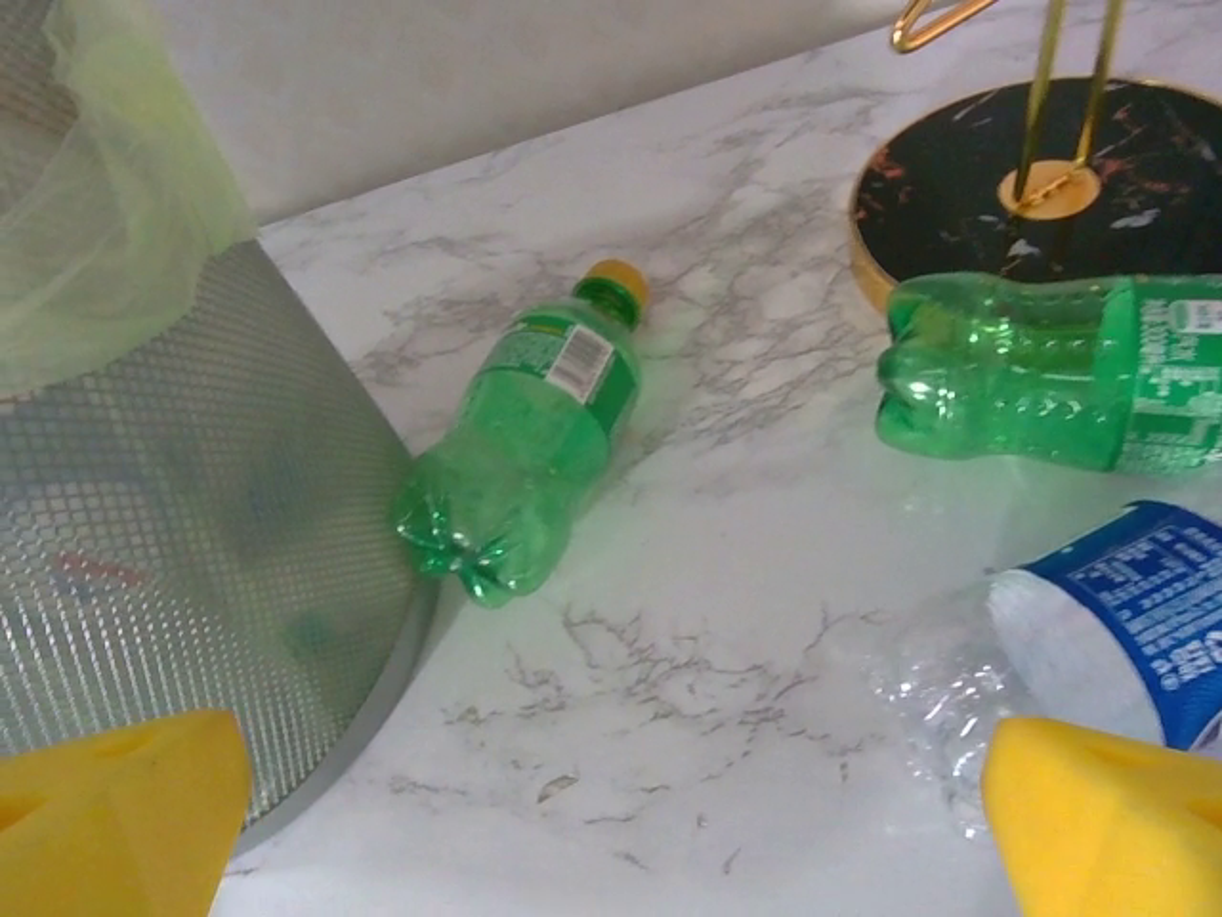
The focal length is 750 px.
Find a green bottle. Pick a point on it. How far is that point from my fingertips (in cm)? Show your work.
Where the fingertips would meet: at (615, 755), depth ≈ 9.3 cm
Green bottle: at (489, 501), depth ≈ 24.6 cm
Forward = object depth - fingertip depth = 24.6 - 9.3 = 15.3 cm
Right of the fingertips ≈ -4.0 cm
Down from the fingertips ≈ -2.4 cm
Total distance = √(forward² + right² + down²) = √(15.3² + (-4.0)² + (-2.4)²) = 16.0 cm
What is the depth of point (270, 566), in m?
0.220
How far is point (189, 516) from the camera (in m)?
0.192
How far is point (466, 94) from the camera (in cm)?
46.6
